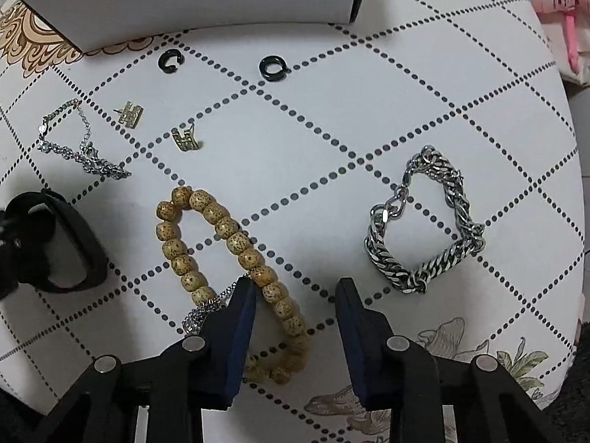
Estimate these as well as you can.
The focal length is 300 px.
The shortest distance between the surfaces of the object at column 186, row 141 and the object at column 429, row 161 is 3.4 in.
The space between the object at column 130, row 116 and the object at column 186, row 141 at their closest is 0.9 in.
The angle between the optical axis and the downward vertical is 3 degrees.
